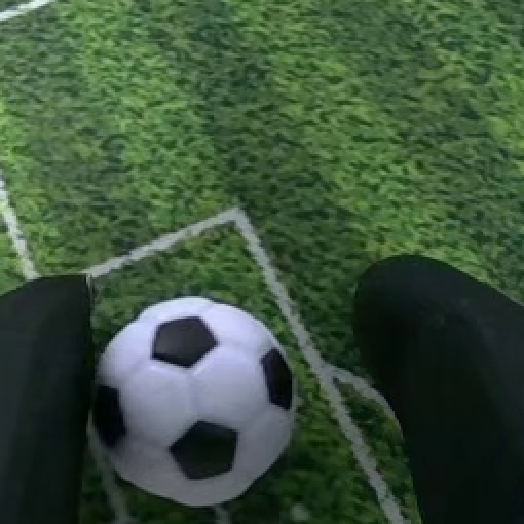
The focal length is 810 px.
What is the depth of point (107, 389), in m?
0.087
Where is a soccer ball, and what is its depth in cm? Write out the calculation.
Position in the image: (190, 397)
Edge pixels: (119, 474), (265, 327)
Size in pixels = √((265 − 119)² + (474 − 327)²) = 207 px
Physical size ≈ 2.2 cm
Distance = focal length × physical size ÷ size in pixels = 810 × 2.2 ÷ 207 = 8.6 cm
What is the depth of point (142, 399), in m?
0.084
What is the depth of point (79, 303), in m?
0.090
